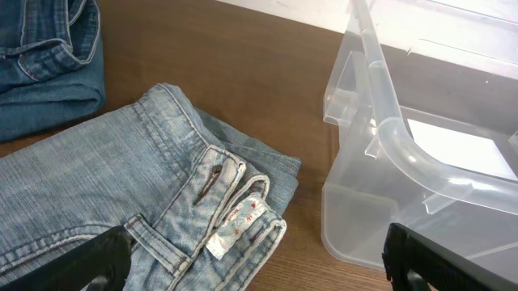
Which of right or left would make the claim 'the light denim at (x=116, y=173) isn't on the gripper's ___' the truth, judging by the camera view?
right

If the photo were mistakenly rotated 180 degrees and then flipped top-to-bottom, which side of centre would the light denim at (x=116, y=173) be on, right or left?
right

